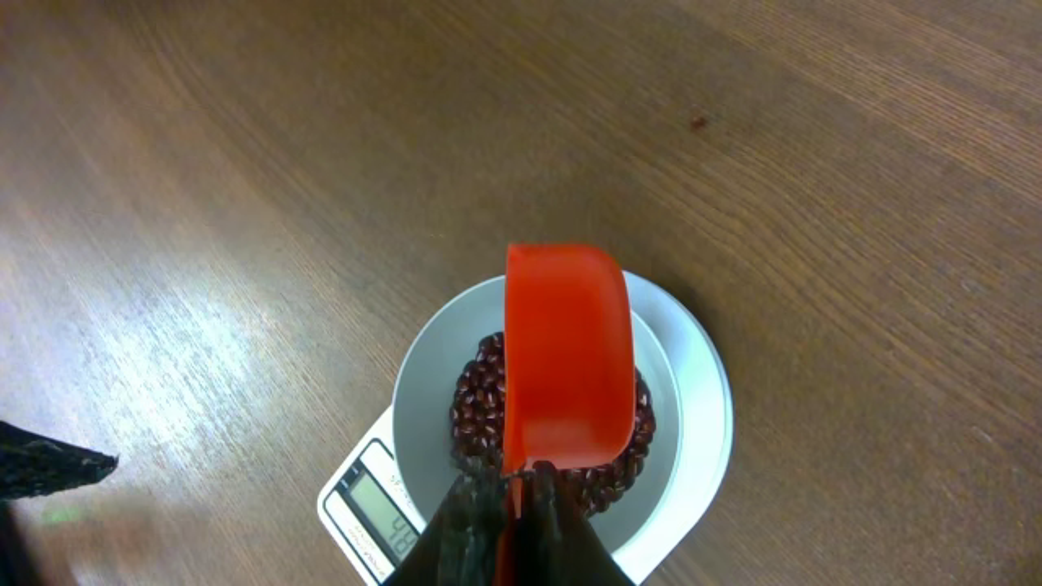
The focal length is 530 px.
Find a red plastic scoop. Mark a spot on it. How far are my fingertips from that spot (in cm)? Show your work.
Where the fingertips would meet: pixel (515, 485), depth ≈ 9.5 cm
Red plastic scoop: pixel (570, 334), depth ≈ 11.4 cm
Ahead = object depth − fingertip depth = 11.4 − 9.5 = 1.9 cm
Right of the fingertips ≈ 1.2 cm
Down from the fingertips ≈ -2.6 cm
Straight-line distance = √(ahead² + right² + down²) = √(1.9² + 1.2² + (-2.6)²) = 3.4 cm
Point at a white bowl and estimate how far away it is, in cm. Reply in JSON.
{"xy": [468, 318], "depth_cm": 24.5}
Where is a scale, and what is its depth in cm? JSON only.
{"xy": [370, 515], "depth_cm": 29.2}
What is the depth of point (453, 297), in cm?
33.0
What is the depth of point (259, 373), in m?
0.357
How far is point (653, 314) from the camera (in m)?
0.253
